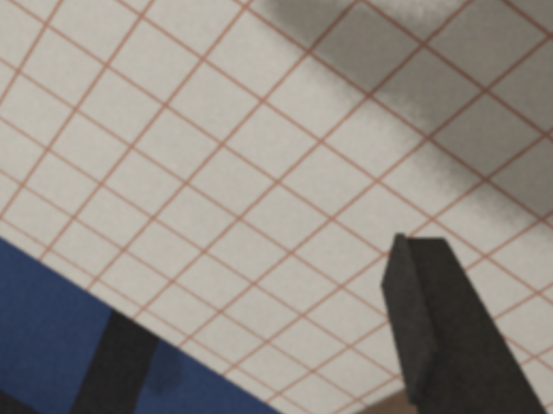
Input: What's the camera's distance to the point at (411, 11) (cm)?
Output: 20.9 centimetres.
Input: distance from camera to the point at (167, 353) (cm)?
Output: 165.4 centimetres.
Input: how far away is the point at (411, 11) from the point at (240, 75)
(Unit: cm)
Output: 5.3 centimetres.
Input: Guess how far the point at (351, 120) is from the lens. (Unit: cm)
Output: 23.5 centimetres.
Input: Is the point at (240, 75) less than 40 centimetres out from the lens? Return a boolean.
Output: True
